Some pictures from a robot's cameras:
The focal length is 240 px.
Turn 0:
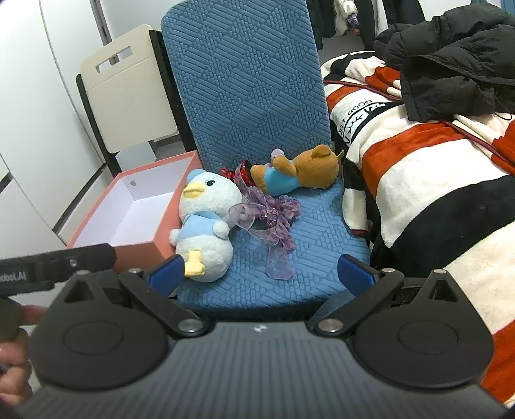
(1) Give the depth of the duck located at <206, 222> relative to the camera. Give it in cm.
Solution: approx. 39.9 cm
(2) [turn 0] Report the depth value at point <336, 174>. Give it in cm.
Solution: approx. 51.2 cm
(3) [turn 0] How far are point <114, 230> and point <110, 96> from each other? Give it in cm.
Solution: approx. 41.7 cm
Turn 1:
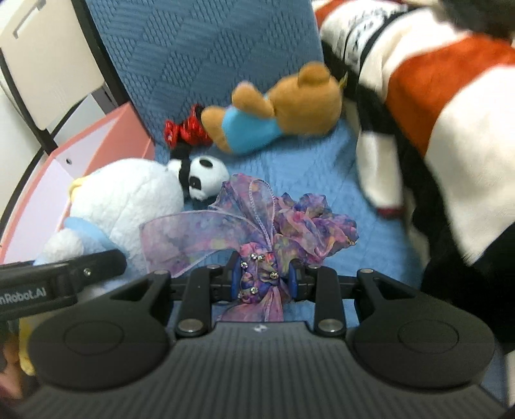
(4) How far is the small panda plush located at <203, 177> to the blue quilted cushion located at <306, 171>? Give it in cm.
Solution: approx. 13.9 cm
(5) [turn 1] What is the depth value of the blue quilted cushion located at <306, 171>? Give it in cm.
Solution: approx. 32.3 cm
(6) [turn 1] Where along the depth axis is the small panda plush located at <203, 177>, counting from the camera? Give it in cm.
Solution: approx. 28.4 cm
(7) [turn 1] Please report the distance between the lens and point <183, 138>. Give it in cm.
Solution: approx. 36.6 cm
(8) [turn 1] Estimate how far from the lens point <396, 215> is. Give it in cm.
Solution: approx. 22.6 cm
